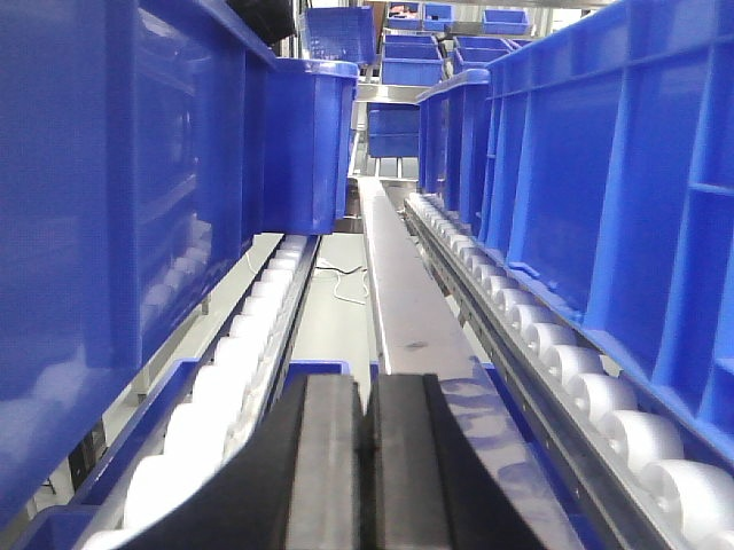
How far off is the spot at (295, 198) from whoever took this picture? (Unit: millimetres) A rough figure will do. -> 582
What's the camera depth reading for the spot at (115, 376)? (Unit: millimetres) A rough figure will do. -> 221
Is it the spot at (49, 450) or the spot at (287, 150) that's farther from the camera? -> spot at (287, 150)
